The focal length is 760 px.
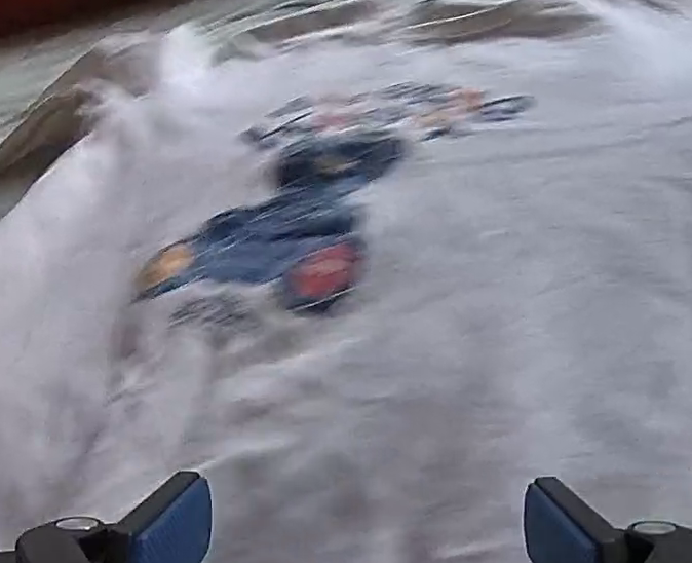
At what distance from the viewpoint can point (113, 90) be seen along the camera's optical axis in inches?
18.30

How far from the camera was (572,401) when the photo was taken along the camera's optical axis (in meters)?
0.20

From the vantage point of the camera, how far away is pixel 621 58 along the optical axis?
342mm

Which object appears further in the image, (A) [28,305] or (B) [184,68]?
(B) [184,68]

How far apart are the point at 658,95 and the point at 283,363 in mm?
198

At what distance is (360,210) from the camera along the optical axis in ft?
0.98

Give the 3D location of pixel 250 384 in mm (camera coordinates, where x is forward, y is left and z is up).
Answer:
(239, 30, -32)

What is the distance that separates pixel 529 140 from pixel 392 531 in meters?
0.18

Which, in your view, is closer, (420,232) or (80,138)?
(420,232)

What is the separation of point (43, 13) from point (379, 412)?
3.042 feet

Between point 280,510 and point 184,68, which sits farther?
point 184,68

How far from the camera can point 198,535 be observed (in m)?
0.12

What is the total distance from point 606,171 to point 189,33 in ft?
1.23

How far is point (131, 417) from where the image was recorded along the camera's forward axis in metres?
0.24

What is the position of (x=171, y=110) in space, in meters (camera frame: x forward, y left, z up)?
(0.450, 0.106, 0.104)

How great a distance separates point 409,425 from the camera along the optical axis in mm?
209

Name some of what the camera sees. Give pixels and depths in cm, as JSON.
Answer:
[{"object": "white long-sleeved shirt", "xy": [449, 266], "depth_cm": 25.6}]

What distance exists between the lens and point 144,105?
45.5 centimetres
